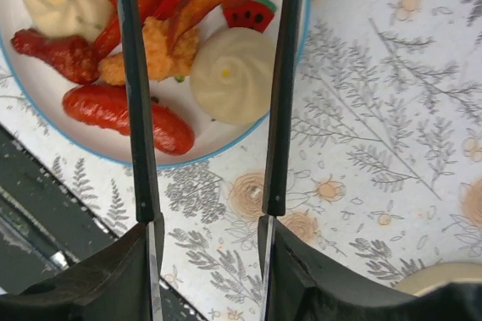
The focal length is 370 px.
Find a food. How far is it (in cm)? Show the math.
Pixel: (232, 69)
Edge pixels: (227, 123), (235, 28)
Apparent size = sqrt((235 - 227)**2 + (123 - 28)**2) = 95 px
Real size ~ 5.6 cm
Distance from the camera = focal length * real size / apparent size = 370 * 5.6 / 95 = 21.8 cm
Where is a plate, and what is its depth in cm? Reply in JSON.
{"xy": [43, 85], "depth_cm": 25.3}
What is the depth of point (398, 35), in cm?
23.7
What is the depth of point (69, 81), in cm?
25.5
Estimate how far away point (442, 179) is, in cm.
26.1
